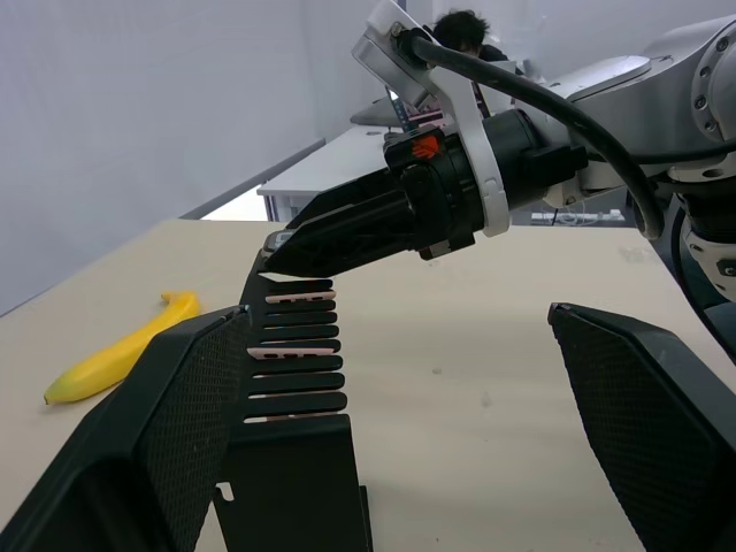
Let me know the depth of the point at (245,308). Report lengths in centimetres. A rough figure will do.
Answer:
10 cm.
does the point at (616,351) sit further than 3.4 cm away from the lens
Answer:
Yep.
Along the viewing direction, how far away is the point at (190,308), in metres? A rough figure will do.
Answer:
0.51 m.
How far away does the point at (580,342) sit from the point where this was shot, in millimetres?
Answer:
91 mm.
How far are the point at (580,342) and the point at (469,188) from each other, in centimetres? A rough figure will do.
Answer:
13 cm.
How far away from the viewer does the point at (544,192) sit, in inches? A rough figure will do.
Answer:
9 in.
